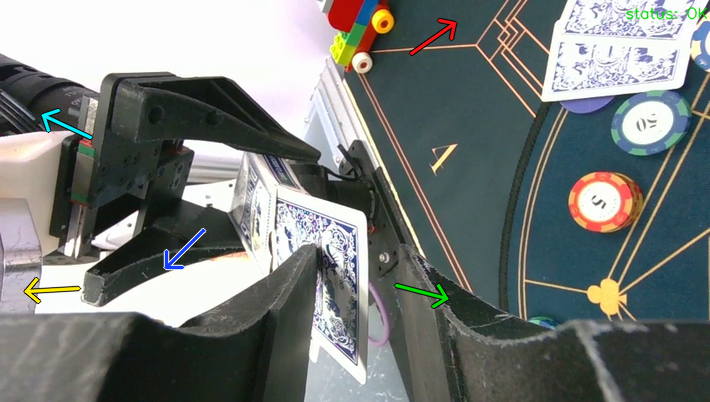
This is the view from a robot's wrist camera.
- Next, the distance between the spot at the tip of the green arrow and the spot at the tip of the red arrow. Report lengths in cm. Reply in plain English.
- About 38 centimetres.
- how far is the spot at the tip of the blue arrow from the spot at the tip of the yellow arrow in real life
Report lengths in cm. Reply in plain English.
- roughly 9 centimetres
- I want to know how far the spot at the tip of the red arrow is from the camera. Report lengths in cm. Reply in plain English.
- 39 centimetres.
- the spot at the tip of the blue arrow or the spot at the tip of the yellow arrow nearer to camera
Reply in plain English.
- The spot at the tip of the yellow arrow is nearer.
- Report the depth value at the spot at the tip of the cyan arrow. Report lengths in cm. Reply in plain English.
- Roughly 17 centimetres.
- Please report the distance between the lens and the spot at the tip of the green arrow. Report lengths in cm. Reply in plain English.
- Close to 9 centimetres.
